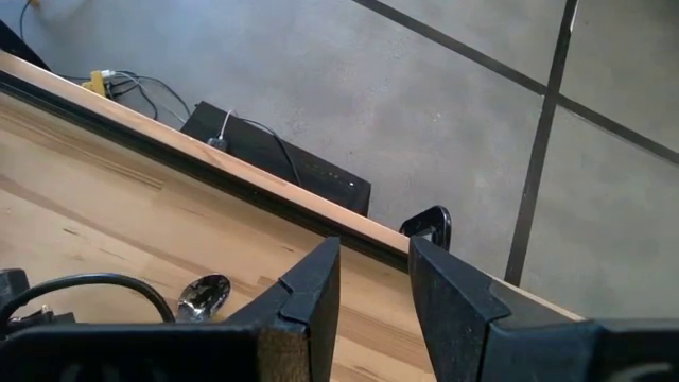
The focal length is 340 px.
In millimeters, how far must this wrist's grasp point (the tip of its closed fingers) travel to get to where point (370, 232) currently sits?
317

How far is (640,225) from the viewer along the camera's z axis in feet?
5.44

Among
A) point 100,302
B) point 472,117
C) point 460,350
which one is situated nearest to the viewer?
point 460,350

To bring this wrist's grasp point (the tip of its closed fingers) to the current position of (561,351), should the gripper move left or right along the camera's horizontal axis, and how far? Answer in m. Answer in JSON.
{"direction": "right", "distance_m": 0.017}

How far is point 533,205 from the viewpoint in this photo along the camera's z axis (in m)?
1.55

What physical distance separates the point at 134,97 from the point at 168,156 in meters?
1.14

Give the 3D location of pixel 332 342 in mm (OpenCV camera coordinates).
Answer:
(-3, 38, 87)

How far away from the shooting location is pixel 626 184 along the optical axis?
5.628ft

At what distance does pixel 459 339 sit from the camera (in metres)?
0.07

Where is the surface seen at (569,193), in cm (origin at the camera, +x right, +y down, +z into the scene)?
(105.2, 1.0, 161.5)

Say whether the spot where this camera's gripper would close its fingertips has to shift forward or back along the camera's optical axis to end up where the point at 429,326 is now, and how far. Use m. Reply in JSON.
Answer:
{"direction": "back", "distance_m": 0.021}

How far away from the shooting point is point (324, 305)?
70 millimetres

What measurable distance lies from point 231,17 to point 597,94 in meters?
1.92

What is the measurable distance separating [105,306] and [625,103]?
95.80 inches

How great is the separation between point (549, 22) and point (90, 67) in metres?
2.27

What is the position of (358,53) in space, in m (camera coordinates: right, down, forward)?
(0.055, -0.635, 1.585)

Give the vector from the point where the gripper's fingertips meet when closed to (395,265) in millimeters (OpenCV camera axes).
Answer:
(50, 73, 318)

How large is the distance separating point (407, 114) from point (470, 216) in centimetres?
52.5

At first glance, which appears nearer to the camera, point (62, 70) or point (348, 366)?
point (348, 366)

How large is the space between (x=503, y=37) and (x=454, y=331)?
2.11 m

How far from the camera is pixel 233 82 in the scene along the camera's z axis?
1.42 m

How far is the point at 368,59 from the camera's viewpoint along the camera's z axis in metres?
1.59

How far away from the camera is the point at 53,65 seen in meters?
1.28

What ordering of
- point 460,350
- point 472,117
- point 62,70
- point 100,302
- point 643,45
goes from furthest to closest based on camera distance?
point 643,45
point 472,117
point 62,70
point 100,302
point 460,350

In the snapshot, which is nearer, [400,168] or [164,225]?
[164,225]

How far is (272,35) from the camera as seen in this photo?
151.9cm

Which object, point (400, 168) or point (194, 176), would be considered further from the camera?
point (400, 168)
